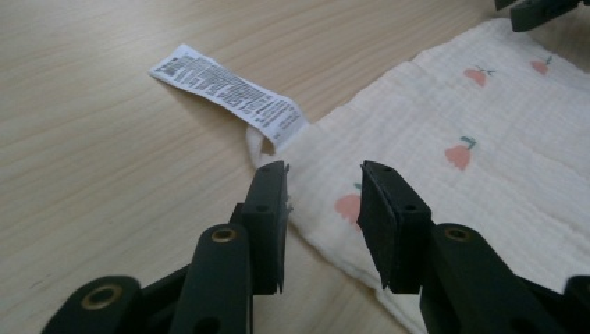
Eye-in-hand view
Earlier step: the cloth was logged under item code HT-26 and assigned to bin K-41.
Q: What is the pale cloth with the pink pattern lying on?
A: a light wood-grain surface
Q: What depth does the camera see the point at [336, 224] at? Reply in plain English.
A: Estimated at 0.141 metres.
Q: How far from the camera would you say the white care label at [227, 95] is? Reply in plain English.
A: I'd estimate 0.165 metres.
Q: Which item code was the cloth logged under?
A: HT-26
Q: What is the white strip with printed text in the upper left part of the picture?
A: a care label
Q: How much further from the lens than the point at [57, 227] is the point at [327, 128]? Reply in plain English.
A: The point at [327, 128] is 0.051 metres farther back.
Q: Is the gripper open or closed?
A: open
